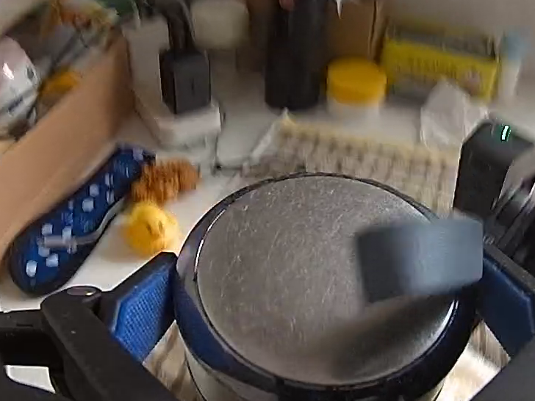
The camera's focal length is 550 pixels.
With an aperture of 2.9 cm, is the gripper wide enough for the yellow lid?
no
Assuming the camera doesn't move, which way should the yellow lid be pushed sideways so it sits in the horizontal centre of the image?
left
